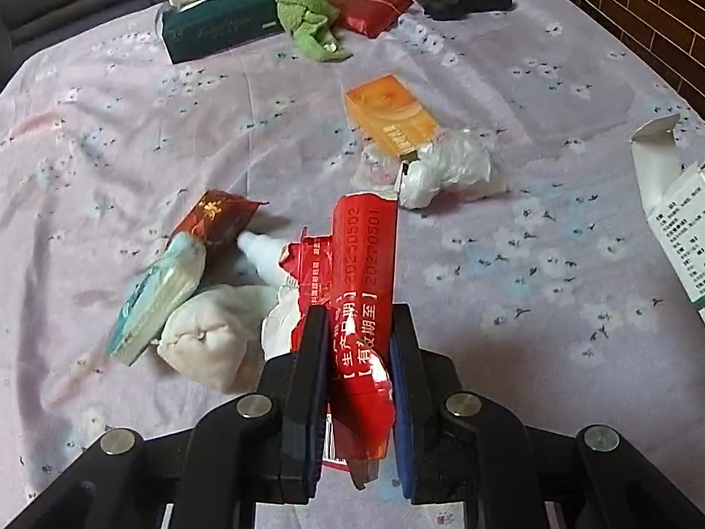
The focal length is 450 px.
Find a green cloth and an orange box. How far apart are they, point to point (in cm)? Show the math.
Green cloth: at (306, 9), depth ≈ 46.7 cm
Orange box: at (390, 111), depth ≈ 34.4 cm
Difference in the image plane ≈ 16.6 cm
Depth difference = 46.7 − 34.4 = 12.3 cm
Distance = √(difference in the image plane² + depth difference²) = √(16.6² + 12.3²) = 20.7 cm
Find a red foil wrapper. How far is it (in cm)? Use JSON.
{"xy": [215, 213], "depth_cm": 28.1}
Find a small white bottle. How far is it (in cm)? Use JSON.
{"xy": [262, 252], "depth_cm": 26.4}
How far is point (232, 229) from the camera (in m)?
0.287
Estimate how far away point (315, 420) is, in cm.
7.6
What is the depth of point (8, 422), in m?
0.210
